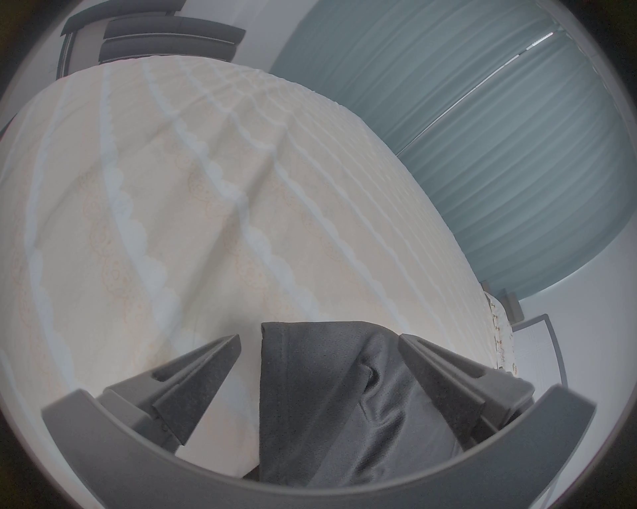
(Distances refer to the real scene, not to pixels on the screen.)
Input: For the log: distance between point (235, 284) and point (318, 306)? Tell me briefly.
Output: Approximately 61 millimetres.
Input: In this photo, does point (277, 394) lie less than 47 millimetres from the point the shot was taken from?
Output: No
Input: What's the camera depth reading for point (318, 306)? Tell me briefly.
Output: Its depth is about 125 millimetres.
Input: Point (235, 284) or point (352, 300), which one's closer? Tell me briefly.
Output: It's point (235, 284).
